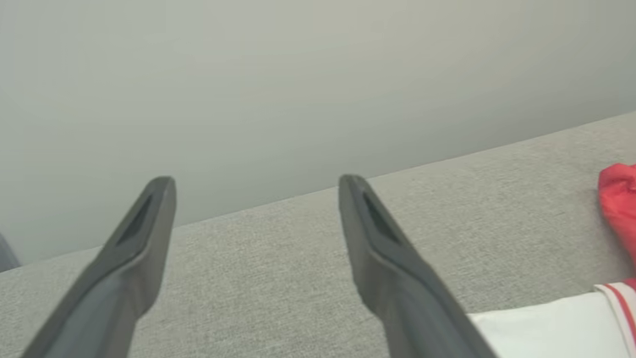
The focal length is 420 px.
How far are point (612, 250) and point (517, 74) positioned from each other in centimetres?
38.4

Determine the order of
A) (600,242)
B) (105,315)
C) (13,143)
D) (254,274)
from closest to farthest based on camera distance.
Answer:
(105,315), (254,274), (600,242), (13,143)

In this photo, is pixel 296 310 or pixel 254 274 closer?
pixel 296 310

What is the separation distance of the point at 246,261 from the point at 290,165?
0.308 m

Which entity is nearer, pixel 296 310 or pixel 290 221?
pixel 296 310

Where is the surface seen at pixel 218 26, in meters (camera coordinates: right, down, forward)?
(-0.114, -0.178, 0.462)

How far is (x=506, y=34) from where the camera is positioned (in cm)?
59.9

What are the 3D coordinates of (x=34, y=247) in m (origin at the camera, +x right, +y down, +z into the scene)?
(-0.427, 0.106, 0.561)

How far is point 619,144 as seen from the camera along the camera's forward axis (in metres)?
0.461

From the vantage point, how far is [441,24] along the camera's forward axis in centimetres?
55.6

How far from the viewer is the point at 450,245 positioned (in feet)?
1.091

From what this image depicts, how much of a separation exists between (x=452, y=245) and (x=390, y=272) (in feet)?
0.882

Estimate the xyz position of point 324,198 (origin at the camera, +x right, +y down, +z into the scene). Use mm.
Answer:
(5, 18, 405)

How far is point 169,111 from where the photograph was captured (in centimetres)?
50.4

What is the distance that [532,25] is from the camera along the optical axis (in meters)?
0.605

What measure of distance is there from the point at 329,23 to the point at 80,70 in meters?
0.303

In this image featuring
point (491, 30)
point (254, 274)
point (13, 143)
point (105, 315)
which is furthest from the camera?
point (491, 30)

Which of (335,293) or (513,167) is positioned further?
(513,167)

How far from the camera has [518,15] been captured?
587 mm

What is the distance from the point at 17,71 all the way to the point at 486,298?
0.506 meters

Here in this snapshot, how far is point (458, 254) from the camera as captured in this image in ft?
1.067

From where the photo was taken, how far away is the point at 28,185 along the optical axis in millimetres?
499

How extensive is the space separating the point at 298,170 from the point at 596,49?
471 mm
